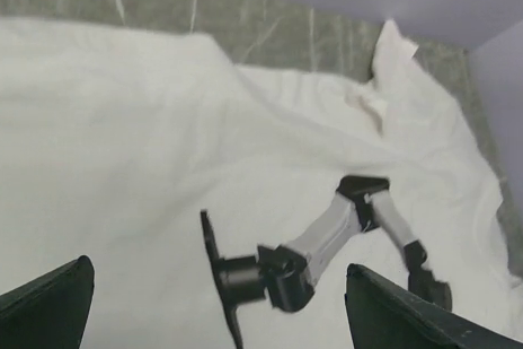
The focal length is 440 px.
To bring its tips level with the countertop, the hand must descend 176 millimeters.
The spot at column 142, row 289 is 0 millimeters above the countertop.
